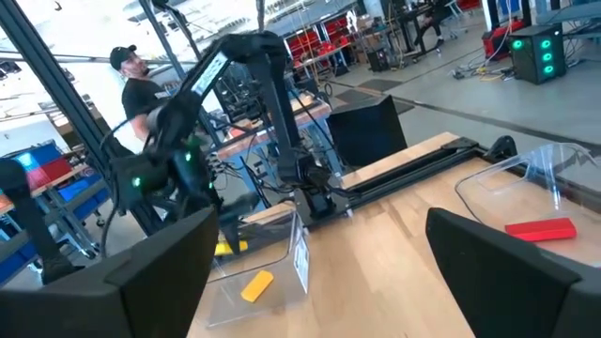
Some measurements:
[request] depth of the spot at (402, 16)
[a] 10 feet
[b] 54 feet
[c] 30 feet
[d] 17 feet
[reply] [d]
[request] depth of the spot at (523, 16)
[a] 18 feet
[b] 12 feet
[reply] [b]
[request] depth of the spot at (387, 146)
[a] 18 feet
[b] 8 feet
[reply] [b]
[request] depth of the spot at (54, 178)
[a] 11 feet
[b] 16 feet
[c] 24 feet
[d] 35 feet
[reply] [a]
